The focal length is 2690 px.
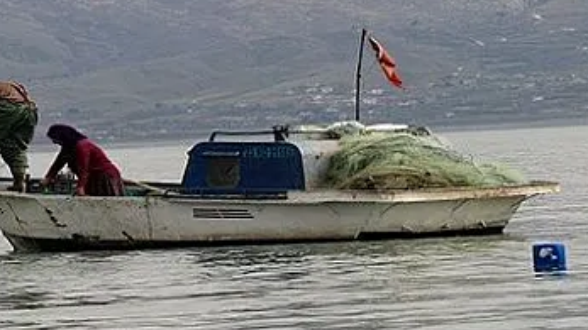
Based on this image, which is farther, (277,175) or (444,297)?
(277,175)

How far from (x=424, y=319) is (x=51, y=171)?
22.1 m

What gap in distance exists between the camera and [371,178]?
60.9 meters

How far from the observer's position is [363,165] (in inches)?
2424

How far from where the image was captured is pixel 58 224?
6167cm

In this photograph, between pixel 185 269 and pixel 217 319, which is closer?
pixel 217 319

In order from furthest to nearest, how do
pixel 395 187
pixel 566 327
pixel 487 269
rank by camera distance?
1. pixel 395 187
2. pixel 487 269
3. pixel 566 327

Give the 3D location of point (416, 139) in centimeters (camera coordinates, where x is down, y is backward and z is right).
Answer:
(-59, -6308, 285)

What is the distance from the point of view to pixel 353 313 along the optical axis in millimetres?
43213

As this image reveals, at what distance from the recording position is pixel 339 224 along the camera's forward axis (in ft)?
200

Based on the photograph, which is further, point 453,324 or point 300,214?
point 300,214

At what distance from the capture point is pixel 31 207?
61582 millimetres

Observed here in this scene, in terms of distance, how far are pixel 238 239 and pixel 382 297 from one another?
15.7 m

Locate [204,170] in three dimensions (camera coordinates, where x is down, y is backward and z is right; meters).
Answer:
(0.12, -63.39, -2.11)

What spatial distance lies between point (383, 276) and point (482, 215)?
1255 centimetres

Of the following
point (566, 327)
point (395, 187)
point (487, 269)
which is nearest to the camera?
point (566, 327)

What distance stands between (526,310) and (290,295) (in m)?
6.53

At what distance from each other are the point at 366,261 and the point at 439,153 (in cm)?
821

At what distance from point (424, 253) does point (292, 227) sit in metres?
5.08

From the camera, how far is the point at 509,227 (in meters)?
69.3

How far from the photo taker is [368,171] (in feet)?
200

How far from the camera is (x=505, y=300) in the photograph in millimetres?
44378

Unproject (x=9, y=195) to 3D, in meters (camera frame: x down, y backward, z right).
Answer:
(0.70, -61.47, -6.50)
